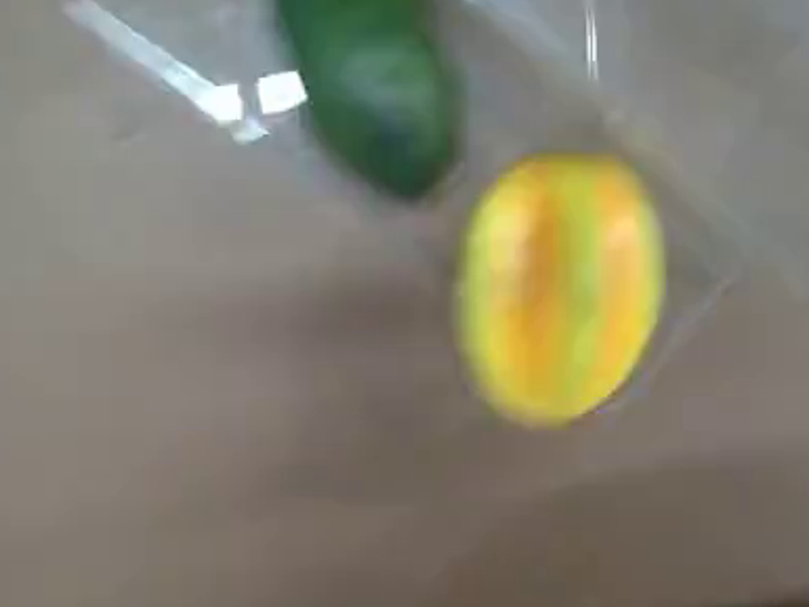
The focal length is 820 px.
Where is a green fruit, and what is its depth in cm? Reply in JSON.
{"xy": [370, 68], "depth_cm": 27.5}
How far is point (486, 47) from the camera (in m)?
0.353
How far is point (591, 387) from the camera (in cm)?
31.4
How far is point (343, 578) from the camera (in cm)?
42.5
